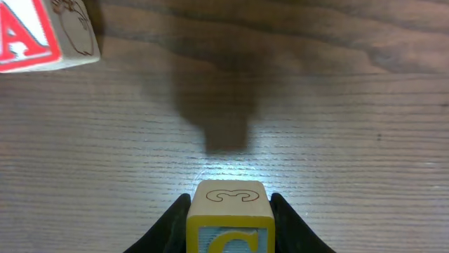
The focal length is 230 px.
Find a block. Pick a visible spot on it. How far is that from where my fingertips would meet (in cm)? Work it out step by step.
Where the fingertips would meet: at (223, 207), depth ~ 9.5 cm
Block: at (229, 216), depth ~ 7.2 cm
Ahead = object depth - fingertip depth = 7.2 - 9.5 = -2.3 cm
Right of the fingertips ~ 0.2 cm
Down from the fingertips ~ -0.5 cm
Straight-line distance = sqrt(ahead**2 + right**2 + down**2) = sqrt((-2.3)**2 + 0.2**2 + (-0.5)**2) = 2.4 cm
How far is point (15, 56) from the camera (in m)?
0.088
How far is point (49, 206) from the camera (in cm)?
14.3
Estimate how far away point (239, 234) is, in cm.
7.2
